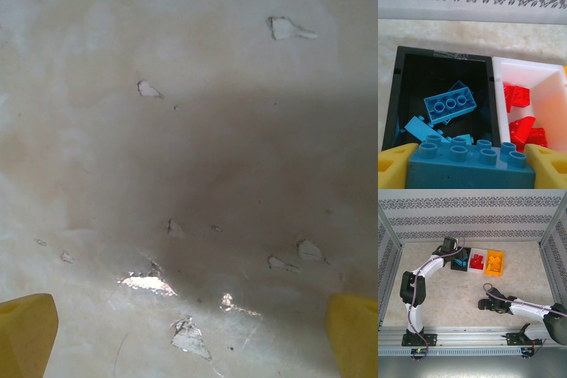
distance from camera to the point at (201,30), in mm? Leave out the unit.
109
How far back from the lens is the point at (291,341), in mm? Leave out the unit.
105
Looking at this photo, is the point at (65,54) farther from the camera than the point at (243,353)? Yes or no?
Yes
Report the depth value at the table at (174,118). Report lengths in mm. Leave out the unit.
115
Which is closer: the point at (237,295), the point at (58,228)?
point at (237,295)
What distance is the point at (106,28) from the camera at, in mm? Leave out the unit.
123
